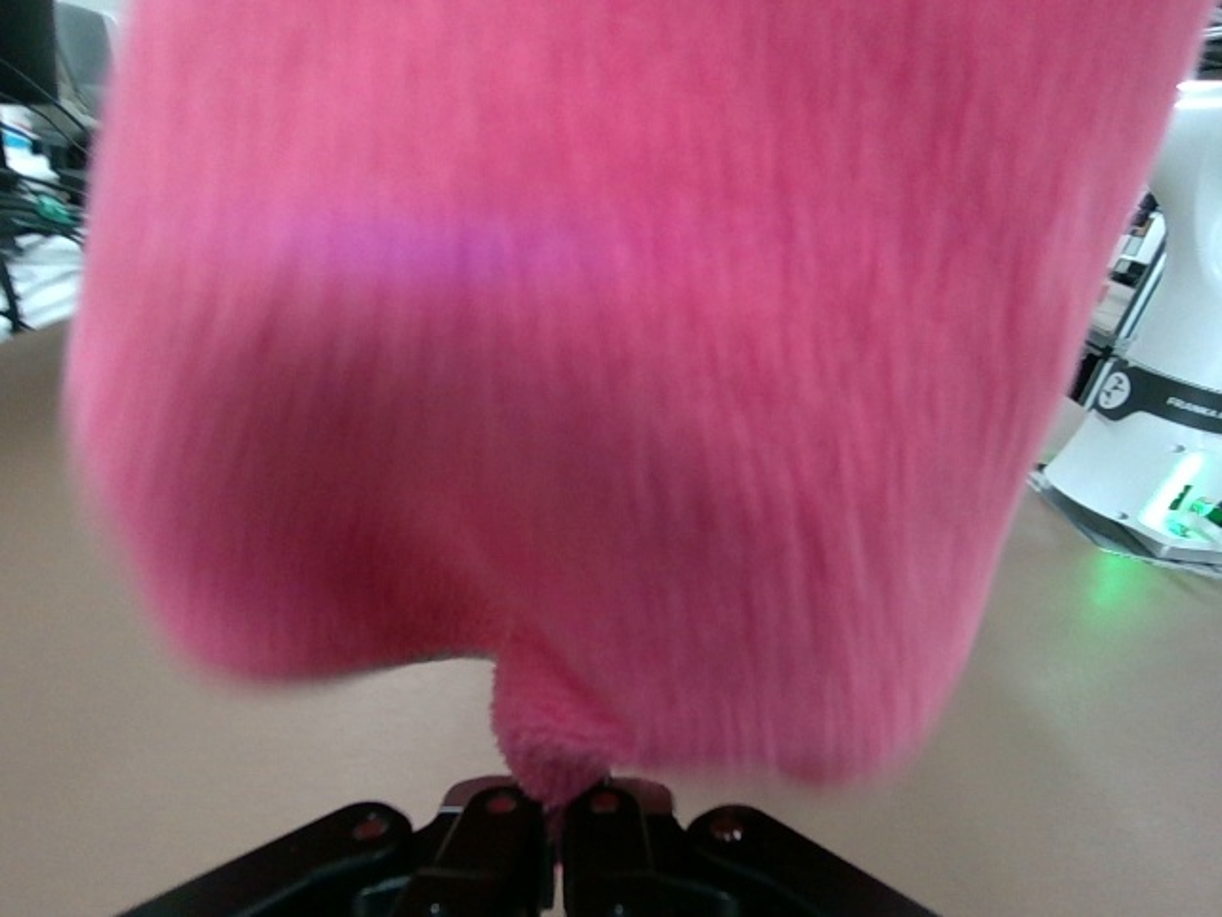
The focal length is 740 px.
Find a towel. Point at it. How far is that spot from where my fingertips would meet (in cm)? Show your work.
Where the fingertips would meet: pixel (570, 746), depth ≈ 16.4 cm
Towel: pixel (613, 348), depth ≈ 9.4 cm
Ahead = object depth - fingertip depth = 9.4 - 16.4 = -7.0 cm
Right of the fingertips ≈ 1.0 cm
Down from the fingertips ≈ -7.7 cm
Total distance = √(ahead² + right² + down²) = √((-7.0)² + 1.0² + (-7.7)²) = 10.5 cm
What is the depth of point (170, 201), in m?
0.093
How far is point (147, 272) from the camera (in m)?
0.095
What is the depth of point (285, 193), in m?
0.092
